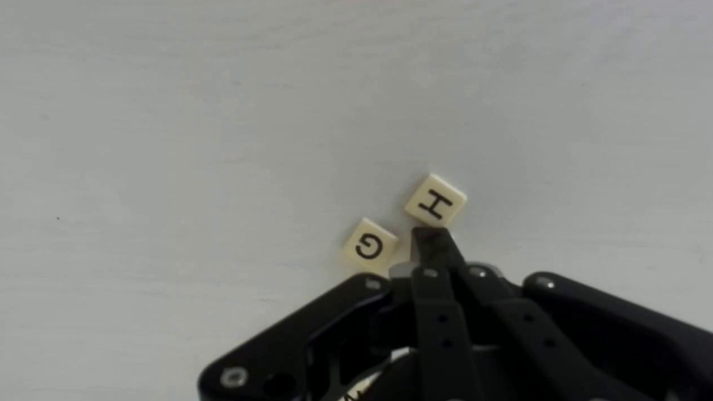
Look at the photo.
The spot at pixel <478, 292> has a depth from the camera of 116 mm.
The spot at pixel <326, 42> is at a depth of 151 mm.
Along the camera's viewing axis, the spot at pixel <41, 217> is 183 mm out.
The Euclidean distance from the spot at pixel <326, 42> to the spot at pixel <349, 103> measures 23 mm.
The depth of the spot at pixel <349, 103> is 158 mm.
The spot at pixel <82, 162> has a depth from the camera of 173 mm.
